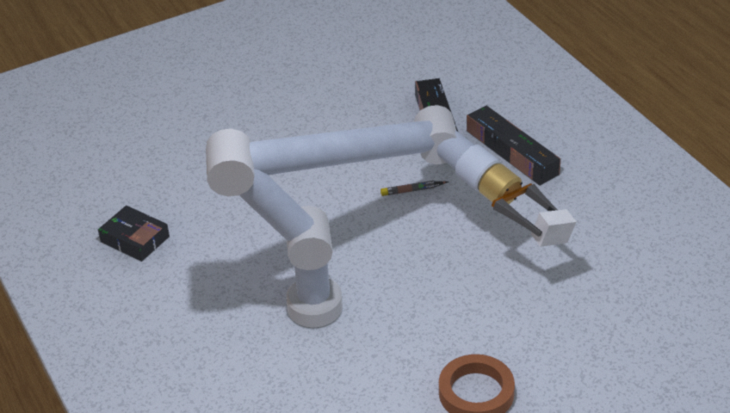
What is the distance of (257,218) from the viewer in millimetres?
2285

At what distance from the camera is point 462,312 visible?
210.2cm

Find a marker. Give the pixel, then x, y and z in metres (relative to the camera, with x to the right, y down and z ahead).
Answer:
(411, 188), at (0.078, -0.031, 2.312)

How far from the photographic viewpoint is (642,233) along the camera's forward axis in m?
2.219

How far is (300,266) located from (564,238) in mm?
405

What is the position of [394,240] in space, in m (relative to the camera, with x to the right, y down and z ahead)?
(0.049, 0.056, 2.231)

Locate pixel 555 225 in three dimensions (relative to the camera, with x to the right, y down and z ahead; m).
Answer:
(0.286, 0.029, 2.038)

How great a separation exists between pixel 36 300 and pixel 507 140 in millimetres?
836

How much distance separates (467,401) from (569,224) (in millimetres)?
319

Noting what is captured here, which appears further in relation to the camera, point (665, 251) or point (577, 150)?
point (577, 150)

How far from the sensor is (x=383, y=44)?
2.654 meters

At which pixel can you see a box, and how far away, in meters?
[513,144], 2.345 meters

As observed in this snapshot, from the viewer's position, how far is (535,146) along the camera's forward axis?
2339 mm

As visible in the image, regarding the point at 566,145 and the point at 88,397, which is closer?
the point at 88,397

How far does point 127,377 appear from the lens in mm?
2030

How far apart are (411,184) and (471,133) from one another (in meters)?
0.184

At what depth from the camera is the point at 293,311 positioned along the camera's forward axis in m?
2.083

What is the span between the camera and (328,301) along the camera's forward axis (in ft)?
6.833

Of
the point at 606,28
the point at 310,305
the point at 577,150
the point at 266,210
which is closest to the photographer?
the point at 266,210
